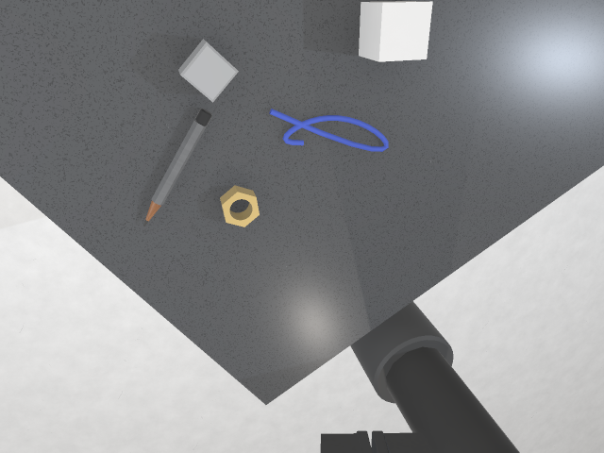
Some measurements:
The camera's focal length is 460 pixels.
Give me the depth of the nut located at <243, 215>.
=> Approximately 0.348 m.
Give me the depth of the cube located at <208, 71>.
=> Approximately 0.278 m.
Give me the depth of the pencil located at <178, 161>.
=> Approximately 0.315 m.
